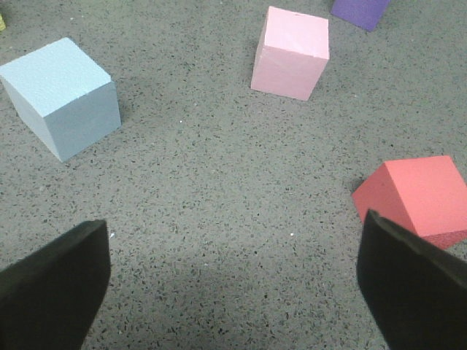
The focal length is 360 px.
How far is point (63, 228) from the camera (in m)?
0.271
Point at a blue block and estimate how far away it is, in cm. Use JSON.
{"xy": [63, 96], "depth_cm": 26.1}
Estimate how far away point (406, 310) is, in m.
0.079
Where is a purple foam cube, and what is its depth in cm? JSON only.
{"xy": [363, 14], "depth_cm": 45.1}
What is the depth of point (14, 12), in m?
0.382
